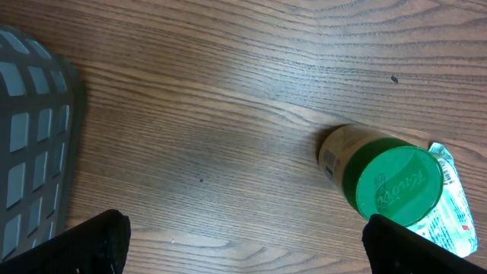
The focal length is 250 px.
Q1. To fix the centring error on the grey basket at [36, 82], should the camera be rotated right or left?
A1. left

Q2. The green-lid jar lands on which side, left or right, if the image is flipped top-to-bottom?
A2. right

